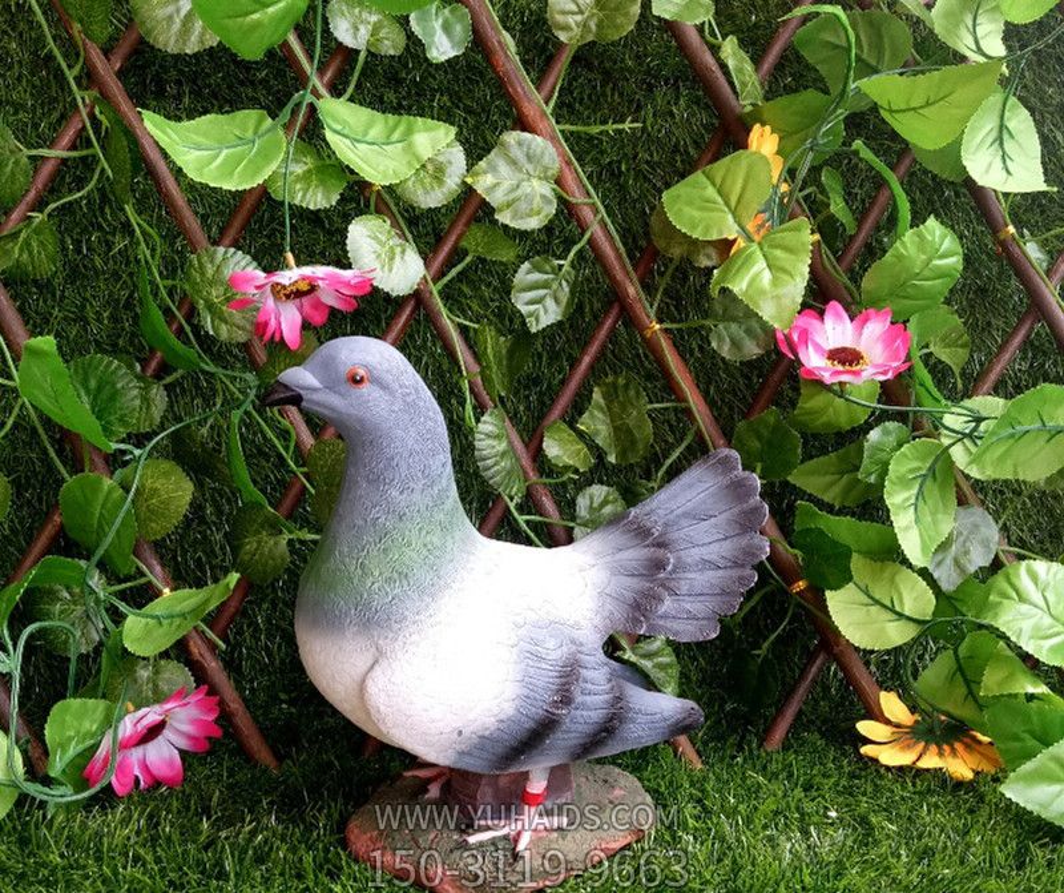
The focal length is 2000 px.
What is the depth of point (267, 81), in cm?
106.1
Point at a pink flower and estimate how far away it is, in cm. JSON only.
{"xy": [297, 298], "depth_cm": 97.5}
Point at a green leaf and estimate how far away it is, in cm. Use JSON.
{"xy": [932, 100], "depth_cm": 100.6}
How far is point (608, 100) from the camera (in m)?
1.103
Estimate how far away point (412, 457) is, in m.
0.933
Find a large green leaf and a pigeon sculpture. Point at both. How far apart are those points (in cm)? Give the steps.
Large green leaf: pixel (221, 147), depth ≈ 92.0 cm
Pigeon sculpture: pixel (495, 600), depth ≈ 94.5 cm
Offset across the image ≈ 24.5 cm
Depth offset = 94.5 - 92.0 = 2.5 cm
Straight-line distance = √(offset across the image² + depth offset²) = √(24.5² + 2.5²) = 24.6 cm
